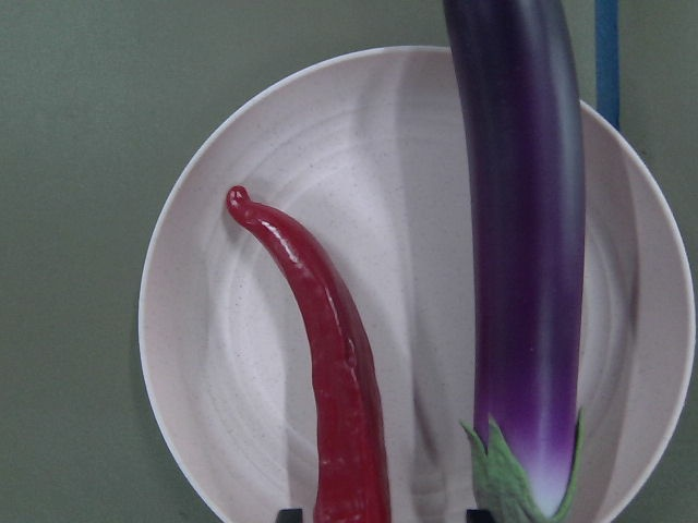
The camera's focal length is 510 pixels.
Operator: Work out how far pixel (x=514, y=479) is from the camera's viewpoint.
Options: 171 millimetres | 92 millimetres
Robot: 171 millimetres
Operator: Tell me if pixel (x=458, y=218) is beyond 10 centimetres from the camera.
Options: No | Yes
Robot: Yes
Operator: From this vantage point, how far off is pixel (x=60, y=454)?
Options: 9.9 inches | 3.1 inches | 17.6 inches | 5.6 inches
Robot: 9.9 inches
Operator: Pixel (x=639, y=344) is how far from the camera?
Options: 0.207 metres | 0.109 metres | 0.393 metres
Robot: 0.207 metres
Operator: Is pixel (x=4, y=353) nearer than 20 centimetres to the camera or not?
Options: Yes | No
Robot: No
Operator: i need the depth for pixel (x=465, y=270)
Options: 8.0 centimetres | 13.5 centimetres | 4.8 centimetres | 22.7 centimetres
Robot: 22.7 centimetres
